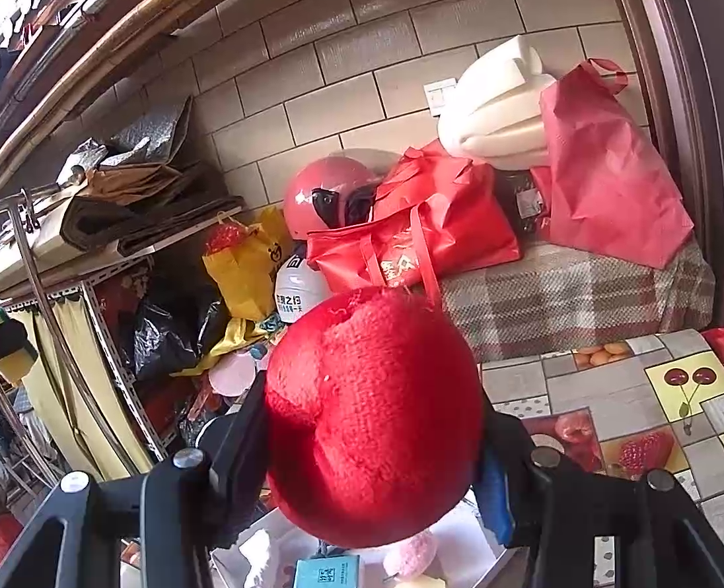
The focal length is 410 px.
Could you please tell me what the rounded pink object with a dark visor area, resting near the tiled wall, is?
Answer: It is a pink helmet.
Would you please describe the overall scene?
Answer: This is a cluttered, sunlit space with a tiled wall, where bags and other belongings are piled on and around a plaid-covered surface. In the foreground, a black two-fingered gripper holds a fuzzy red object above a white box containing a few small items. A covering printed with fruit pictures lies to the right, and folded materials are stacked on a shelf to the left.
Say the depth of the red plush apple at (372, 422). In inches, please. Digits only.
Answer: 3.2
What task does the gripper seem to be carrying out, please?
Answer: The gripper seems to be holding a soft, round red object above a white box, either picking it up or putting it in.
